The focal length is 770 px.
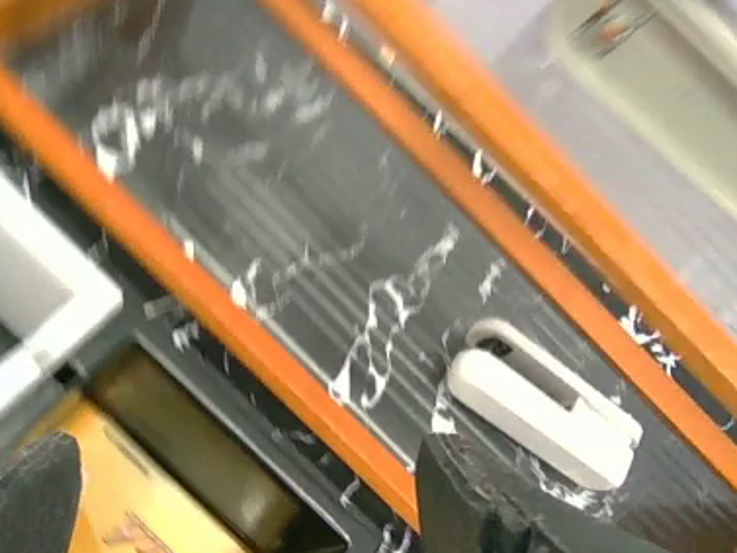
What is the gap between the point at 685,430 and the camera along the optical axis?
45.4 centimetres

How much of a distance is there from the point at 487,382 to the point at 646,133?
136mm

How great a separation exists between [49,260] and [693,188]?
23.7 centimetres

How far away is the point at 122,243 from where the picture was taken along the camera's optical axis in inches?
12.84

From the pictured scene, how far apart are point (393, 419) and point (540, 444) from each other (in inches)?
3.03

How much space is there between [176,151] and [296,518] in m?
0.197

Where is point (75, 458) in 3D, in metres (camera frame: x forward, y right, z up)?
(0.148, -0.059, -0.037)

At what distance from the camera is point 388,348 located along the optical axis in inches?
15.41

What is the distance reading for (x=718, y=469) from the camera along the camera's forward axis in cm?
45.5

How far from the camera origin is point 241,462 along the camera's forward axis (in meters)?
0.260

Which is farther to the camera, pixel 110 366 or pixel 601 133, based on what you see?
pixel 601 133

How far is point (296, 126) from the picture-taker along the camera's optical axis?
42.2 centimetres

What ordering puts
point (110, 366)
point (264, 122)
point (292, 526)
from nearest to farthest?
point (110, 366) → point (292, 526) → point (264, 122)

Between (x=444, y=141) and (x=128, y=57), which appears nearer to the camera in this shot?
(x=128, y=57)

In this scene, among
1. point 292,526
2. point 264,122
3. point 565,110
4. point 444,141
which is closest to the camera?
point 292,526

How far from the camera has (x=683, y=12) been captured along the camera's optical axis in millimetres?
276

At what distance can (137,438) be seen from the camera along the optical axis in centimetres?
29.1

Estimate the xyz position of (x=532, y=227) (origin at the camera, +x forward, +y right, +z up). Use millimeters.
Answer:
(456, 92, 27)

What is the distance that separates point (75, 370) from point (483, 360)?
211mm

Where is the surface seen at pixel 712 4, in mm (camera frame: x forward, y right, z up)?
(295, 120, 95)

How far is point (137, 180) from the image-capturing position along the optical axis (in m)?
0.360

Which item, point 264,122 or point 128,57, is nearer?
point 128,57

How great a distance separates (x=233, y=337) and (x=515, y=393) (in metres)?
0.143
